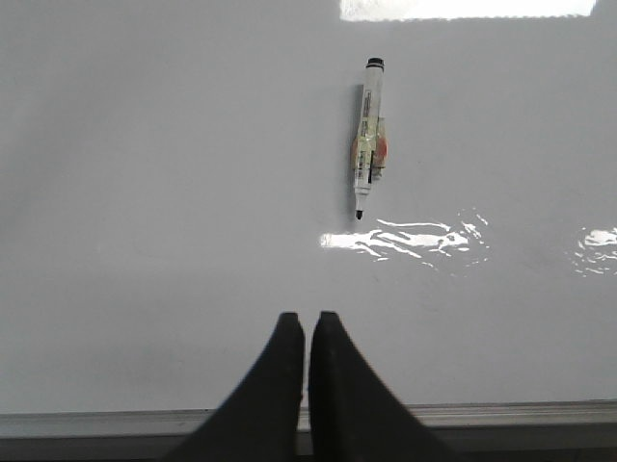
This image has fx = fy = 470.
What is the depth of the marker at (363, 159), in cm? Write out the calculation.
Real size ≈ 13.7 cm
Opposite edges: (357, 218), (375, 58)
Apparent size = √((375 - 357)² + (218 - 58)²) = 161 px
Depth = focal length × real size / apparent size = 470 × 13.7 / 161 = 40.0 cm
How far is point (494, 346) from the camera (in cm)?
40.3
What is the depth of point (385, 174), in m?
0.415
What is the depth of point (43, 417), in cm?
38.2
